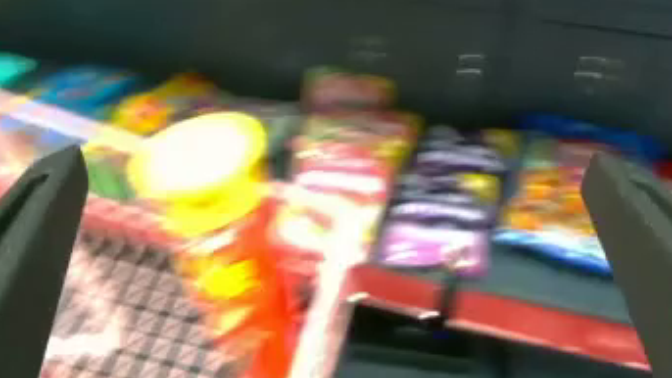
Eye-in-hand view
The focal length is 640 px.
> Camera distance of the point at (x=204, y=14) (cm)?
88.3 cm
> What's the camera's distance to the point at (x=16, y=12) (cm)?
95.9 cm
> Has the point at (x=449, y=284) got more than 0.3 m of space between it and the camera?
Yes
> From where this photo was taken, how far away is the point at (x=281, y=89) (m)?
0.934 m
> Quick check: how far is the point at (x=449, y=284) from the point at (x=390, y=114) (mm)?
289 mm
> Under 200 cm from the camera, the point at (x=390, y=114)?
Yes
